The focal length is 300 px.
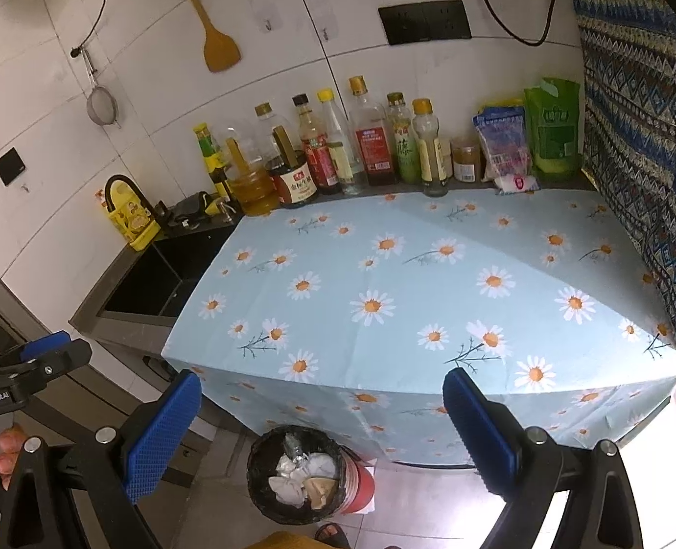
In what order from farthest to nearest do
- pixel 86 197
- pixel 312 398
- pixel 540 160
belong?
pixel 86 197 → pixel 540 160 → pixel 312 398

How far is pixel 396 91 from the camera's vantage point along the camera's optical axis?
54.9 centimetres

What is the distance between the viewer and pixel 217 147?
69.9cm

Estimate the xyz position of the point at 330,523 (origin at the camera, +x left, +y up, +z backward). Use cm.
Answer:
(1.1, -94.0, -84.9)

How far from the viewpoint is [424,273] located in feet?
1.47

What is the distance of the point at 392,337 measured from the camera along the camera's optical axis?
0.39 metres

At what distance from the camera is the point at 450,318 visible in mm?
380

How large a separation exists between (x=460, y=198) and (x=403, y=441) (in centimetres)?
48.2

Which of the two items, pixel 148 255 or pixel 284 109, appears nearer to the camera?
pixel 284 109

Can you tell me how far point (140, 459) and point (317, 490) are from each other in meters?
0.65

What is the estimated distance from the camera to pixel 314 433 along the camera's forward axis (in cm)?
63.0

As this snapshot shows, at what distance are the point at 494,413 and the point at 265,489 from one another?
735 millimetres

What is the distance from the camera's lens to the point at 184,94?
625mm

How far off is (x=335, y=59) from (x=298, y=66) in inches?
3.39

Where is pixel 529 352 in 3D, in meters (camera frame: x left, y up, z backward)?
(-0.239, -0.092, -0.309)

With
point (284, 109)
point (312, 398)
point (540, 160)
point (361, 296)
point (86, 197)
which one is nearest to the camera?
point (312, 398)

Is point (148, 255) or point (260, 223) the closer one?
point (260, 223)

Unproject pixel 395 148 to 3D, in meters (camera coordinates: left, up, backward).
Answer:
(-0.129, 0.277, -0.613)

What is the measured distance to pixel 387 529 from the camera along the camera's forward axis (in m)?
0.79

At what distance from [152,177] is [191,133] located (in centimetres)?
27.1

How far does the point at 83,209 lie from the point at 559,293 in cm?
120.4

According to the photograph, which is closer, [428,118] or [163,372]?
[428,118]

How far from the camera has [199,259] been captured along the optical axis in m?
0.89
